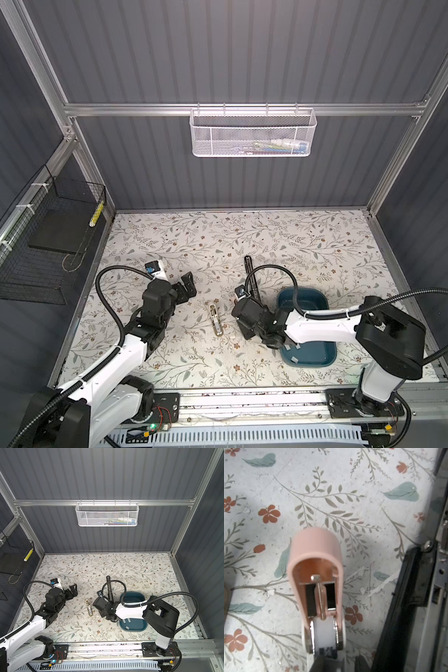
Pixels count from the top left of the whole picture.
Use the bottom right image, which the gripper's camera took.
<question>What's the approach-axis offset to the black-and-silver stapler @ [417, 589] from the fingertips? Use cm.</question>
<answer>3.2cm</answer>
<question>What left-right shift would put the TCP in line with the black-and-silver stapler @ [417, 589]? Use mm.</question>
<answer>56mm right</answer>
